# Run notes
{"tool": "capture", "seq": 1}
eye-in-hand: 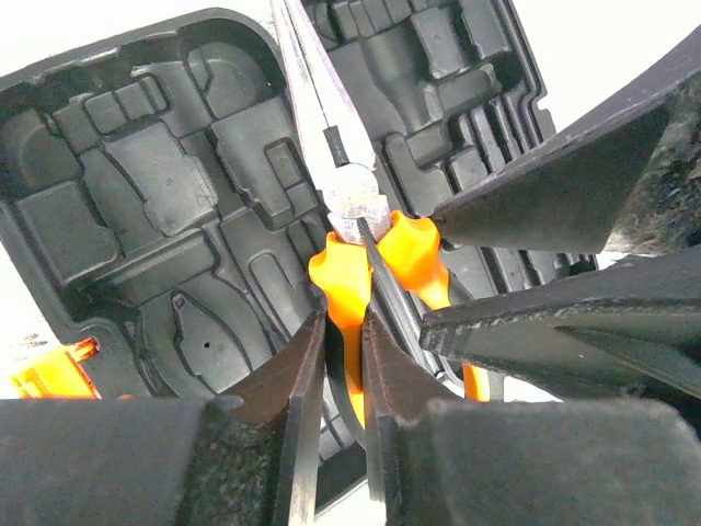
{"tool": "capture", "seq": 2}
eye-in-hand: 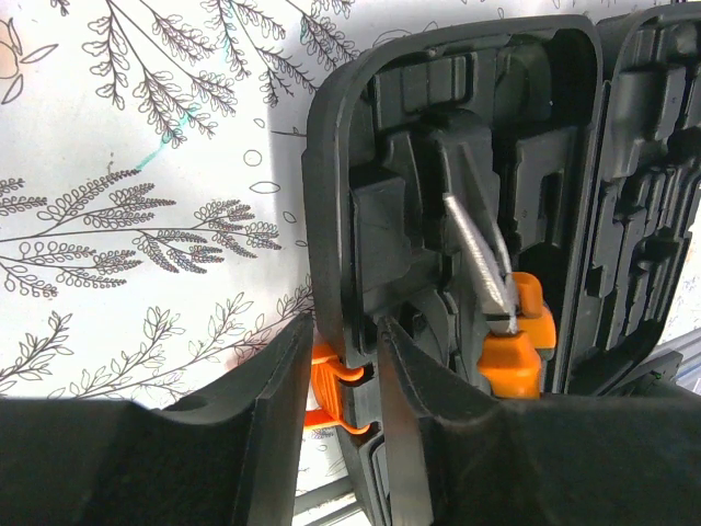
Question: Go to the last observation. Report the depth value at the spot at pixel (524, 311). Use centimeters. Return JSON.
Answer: {"answer_cm": 16.4}

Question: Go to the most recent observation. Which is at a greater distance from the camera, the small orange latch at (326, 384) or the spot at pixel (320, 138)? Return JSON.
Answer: {"answer": "small orange latch at (326, 384)"}

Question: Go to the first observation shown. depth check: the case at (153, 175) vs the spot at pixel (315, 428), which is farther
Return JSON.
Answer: {"answer": "case at (153, 175)"}

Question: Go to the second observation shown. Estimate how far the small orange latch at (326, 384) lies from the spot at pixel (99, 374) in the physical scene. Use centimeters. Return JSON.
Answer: {"answer_cm": 7.8}

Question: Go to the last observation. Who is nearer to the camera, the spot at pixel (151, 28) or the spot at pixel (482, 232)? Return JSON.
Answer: {"answer": "spot at pixel (151, 28)"}

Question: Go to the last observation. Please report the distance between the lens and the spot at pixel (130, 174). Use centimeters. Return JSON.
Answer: {"answer_cm": 12.5}

